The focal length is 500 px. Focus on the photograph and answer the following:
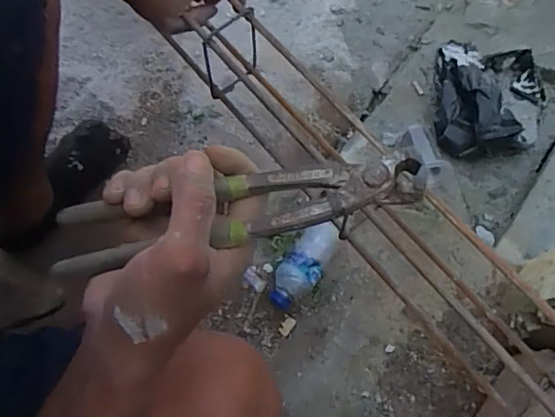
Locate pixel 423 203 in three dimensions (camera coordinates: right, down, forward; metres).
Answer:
(0.234, -0.008, 0.800)

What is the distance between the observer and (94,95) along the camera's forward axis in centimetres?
80.3

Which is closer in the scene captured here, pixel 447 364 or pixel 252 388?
pixel 252 388

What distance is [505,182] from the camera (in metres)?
0.82

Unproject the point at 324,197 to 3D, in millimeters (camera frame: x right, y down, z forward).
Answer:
(26, -6, 274)

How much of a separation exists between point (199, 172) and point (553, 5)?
0.93 metres

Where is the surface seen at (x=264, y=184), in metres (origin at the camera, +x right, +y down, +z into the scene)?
(-0.008, -0.014, 0.294)

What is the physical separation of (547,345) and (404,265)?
20.4 cm

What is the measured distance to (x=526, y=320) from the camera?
1.840 feet

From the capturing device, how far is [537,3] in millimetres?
932

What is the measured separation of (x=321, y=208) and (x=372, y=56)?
69.3cm

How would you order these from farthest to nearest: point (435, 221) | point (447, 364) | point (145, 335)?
point (435, 221) > point (447, 364) > point (145, 335)

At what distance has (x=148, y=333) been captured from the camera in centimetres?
25.8

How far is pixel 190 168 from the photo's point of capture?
0.27 m

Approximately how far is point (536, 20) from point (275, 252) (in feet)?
2.14

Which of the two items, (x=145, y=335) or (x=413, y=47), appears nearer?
(x=145, y=335)

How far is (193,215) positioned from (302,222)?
0.06m

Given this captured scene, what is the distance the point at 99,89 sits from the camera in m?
0.81

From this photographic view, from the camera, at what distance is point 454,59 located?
84.1 cm

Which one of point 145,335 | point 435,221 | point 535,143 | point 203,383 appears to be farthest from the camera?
point 535,143

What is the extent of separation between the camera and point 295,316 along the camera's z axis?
726 millimetres

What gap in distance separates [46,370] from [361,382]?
15.11 inches

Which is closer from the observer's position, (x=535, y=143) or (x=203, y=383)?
(x=203, y=383)
